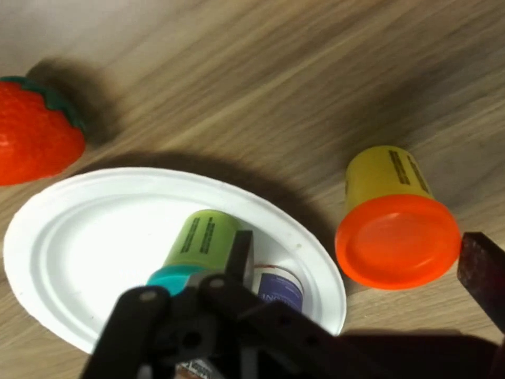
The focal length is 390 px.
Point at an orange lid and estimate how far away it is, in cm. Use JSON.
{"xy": [396, 242], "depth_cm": 16.2}
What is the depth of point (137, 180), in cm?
19.4
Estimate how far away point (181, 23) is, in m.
0.164
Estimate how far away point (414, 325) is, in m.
0.286
